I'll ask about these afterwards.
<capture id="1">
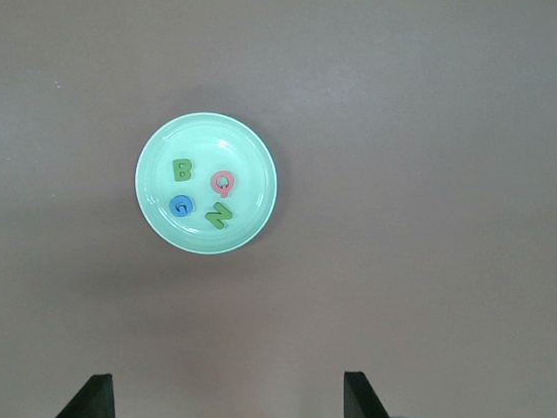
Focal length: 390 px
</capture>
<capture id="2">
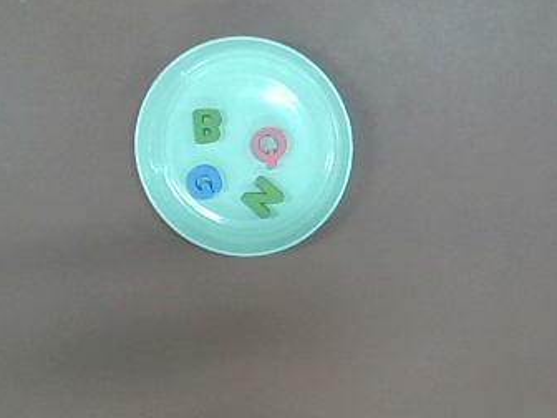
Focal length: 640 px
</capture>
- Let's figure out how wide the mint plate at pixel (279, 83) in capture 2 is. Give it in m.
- 0.20 meters
